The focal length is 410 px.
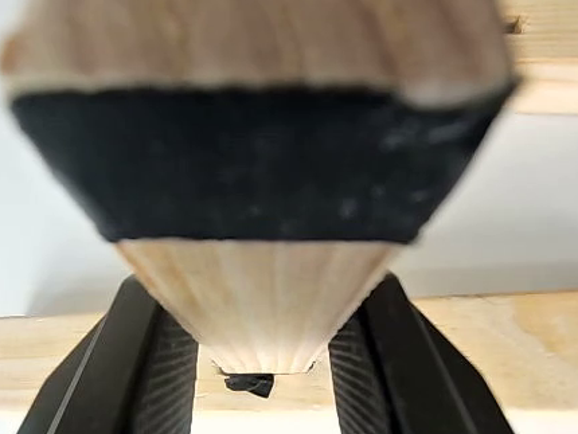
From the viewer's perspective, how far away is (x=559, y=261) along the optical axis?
14.9 cm

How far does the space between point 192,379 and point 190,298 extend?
0.093 ft

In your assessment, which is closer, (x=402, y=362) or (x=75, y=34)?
(x=75, y=34)

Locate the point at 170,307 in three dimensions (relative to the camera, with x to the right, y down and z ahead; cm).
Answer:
(-1.8, 1.4, 6.0)

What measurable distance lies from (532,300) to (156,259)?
0.378ft

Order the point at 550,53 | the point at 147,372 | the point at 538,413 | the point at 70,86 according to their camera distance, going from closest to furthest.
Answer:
1. the point at 70,86
2. the point at 147,372
3. the point at 538,413
4. the point at 550,53

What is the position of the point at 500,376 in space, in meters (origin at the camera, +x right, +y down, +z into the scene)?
(0.058, 0.044, 0.117)

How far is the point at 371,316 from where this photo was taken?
0.224ft

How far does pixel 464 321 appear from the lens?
0.409 feet

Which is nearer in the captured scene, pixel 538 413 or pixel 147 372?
pixel 147 372

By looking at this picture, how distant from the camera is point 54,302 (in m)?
0.16

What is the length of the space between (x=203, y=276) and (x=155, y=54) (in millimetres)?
29

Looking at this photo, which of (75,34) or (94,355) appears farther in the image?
(94,355)

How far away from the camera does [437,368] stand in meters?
0.06

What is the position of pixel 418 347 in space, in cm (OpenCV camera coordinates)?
(2.0, 2.0, 6.4)

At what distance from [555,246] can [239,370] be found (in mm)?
123

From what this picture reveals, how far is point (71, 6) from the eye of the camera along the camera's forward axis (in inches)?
1.49

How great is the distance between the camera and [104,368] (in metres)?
0.06

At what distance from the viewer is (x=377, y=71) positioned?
37 millimetres

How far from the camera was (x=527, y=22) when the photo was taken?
174 mm

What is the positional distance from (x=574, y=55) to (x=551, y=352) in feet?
0.37

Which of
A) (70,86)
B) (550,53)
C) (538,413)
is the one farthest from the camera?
(550,53)
